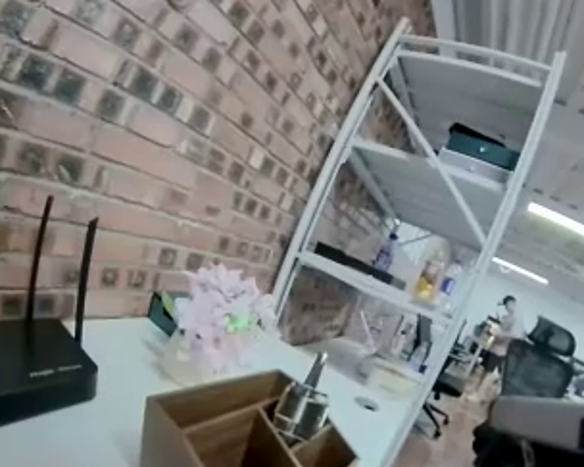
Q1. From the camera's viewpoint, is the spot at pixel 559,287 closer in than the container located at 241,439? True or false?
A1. False

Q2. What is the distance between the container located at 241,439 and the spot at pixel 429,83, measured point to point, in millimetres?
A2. My estimate is 1341 millimetres.

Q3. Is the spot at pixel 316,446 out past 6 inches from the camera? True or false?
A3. True

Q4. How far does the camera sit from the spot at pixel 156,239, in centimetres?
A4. It's 64.2 centimetres away.

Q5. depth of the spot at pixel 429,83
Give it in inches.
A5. Depth: 43.9 inches.

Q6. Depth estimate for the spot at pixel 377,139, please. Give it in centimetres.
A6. The spot at pixel 377,139 sits about 128.8 centimetres away.

